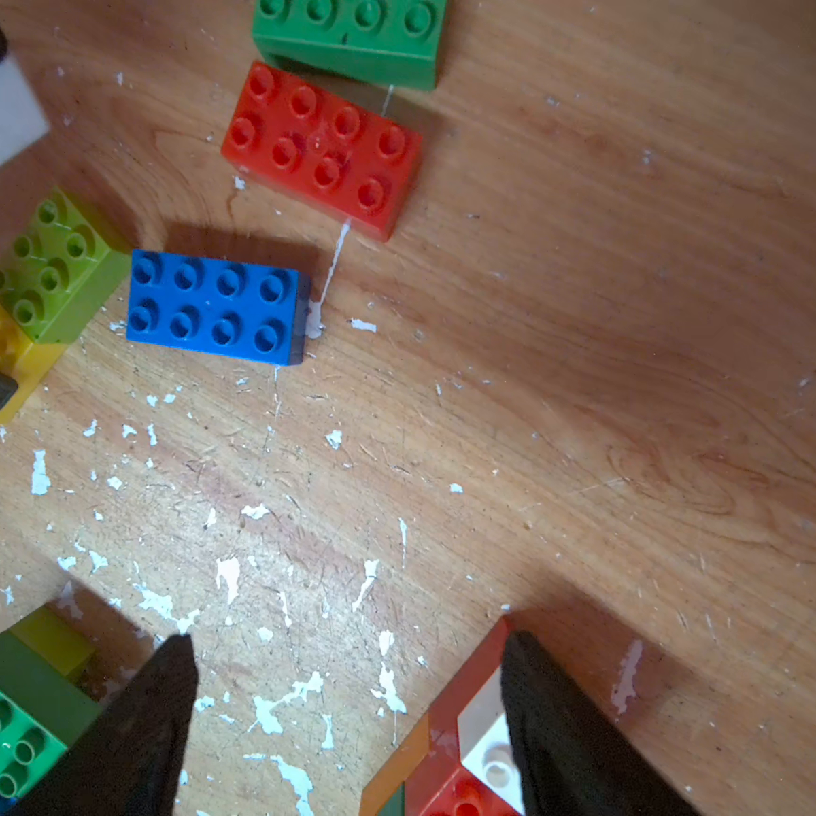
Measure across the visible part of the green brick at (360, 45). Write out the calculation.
Real size: about 6.5 cm
Edge pixels: (256, 45), (438, 45)
Size in pixels = 438 - 256 = 182 px
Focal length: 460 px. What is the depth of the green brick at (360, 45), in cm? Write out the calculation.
Depth = focal length * real size / size in pixels = 460 * 6.5 / 182 = 16.4 cm
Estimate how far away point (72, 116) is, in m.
0.194
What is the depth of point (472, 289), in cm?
17.2
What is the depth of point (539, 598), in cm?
17.7
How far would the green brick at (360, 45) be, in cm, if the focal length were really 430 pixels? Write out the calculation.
Depth = focal length * real size / size in pixels = 430 * 6.5 / 182 = 15.4 cm
